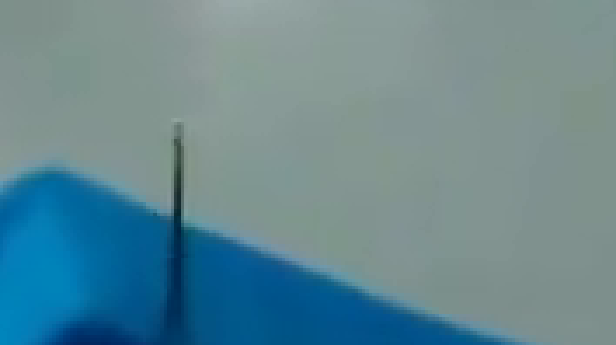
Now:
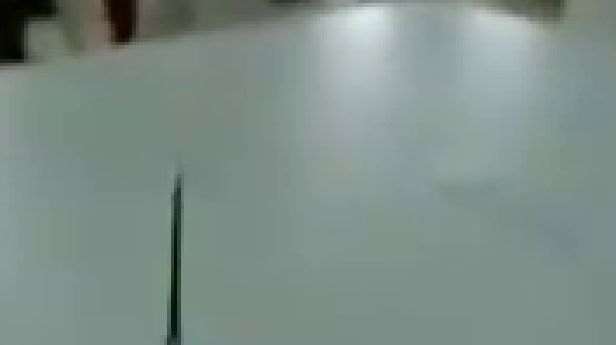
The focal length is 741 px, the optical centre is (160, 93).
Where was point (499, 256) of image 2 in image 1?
out of view
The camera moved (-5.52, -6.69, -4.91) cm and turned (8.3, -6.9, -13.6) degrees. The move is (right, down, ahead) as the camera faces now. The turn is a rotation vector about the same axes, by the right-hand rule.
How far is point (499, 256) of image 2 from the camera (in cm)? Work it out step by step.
Same point in image 1: out of view, so can't triangulate
Depth by eye ≈ 43.6 cm
